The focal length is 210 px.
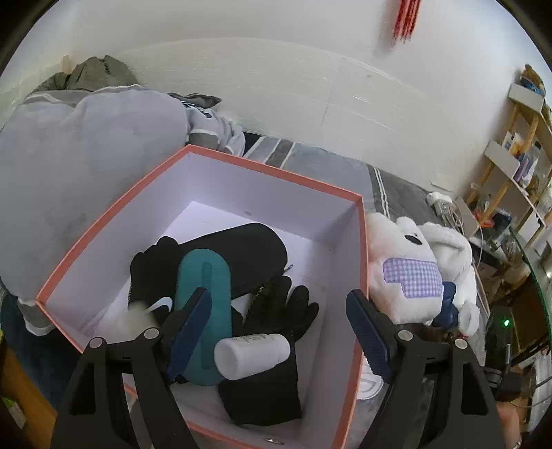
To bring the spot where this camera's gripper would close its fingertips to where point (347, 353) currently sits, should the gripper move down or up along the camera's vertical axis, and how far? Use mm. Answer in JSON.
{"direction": "down", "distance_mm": 79}

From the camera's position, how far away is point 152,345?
65 millimetres

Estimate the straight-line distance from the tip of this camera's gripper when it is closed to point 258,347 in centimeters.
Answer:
10.1

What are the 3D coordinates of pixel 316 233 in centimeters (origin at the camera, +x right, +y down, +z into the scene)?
(7.2, 0.0, 37.5)

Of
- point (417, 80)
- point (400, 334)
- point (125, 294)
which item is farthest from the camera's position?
point (417, 80)

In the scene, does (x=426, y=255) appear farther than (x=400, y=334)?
Yes

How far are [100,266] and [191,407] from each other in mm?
205

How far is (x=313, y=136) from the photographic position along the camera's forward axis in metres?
0.68

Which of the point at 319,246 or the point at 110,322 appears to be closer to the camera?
the point at 110,322

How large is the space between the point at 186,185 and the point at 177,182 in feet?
0.12

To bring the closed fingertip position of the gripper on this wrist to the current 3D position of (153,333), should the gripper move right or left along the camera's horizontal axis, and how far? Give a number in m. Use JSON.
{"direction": "left", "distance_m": 0.051}

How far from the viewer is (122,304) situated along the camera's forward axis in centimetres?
23.9

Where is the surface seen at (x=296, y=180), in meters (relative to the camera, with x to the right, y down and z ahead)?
(0.031, -0.081, 0.315)

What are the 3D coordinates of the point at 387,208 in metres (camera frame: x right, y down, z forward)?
(0.294, -0.066, 0.508)

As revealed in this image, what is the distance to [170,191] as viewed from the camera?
0.32 m

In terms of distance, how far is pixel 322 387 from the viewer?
0.18 meters

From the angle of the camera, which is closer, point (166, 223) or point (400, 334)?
point (400, 334)

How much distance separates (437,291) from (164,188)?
0.45m

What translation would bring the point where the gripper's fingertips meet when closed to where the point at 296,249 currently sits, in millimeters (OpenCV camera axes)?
(36, -6, 241)

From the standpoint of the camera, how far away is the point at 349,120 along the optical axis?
607 millimetres

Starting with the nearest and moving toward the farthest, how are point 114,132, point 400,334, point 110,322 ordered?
1. point 400,334
2. point 114,132
3. point 110,322

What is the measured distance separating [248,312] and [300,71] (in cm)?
67.1

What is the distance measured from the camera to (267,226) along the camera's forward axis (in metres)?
0.36

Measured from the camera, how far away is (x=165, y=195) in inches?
12.20

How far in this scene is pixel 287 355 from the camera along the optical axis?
8.56 inches

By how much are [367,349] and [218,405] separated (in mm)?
213

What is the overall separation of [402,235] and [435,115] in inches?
22.21
